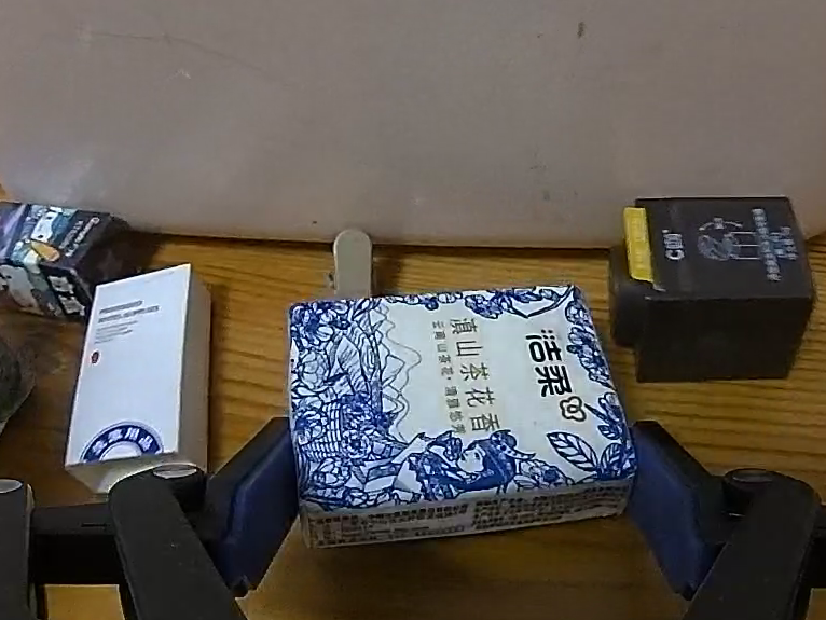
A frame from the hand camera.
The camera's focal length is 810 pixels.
Looking at a transparency of this image from its reverse side, is the black box located at (709, 277) to the right or left? Answer in JSON.
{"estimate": "left"}

Is the white carton located at (139, 409) less or more of a hazard to an arm working on the right side of the view than to one on the left? Answer in JSON.
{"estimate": "less"}

